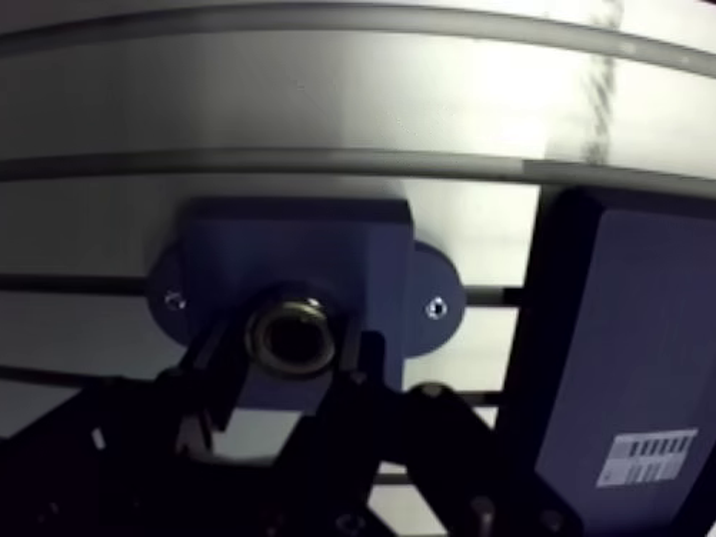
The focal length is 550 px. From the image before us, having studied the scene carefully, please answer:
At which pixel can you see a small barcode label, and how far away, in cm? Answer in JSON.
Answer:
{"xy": [649, 456], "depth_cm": 23.4}

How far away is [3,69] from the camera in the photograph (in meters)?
0.167

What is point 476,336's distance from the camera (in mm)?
212

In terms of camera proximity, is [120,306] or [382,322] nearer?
[382,322]

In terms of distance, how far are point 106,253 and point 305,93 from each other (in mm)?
99

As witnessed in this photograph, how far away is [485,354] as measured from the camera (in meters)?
0.216

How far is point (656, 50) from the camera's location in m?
0.168

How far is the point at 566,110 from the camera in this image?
17.4 centimetres

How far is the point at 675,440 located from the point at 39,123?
317mm

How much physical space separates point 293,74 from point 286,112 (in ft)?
0.042

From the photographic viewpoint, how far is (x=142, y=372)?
0.223 m

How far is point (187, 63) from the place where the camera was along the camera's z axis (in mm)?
169

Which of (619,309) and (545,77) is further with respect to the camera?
(619,309)

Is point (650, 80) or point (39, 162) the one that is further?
point (39, 162)

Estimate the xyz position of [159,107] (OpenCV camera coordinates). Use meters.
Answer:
(-0.069, -0.056, 0.176)

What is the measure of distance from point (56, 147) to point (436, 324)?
15.9 centimetres

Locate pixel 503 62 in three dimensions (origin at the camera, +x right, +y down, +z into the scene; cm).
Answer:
(4.8, -6.9, 16.8)

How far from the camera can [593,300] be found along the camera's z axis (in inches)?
7.83
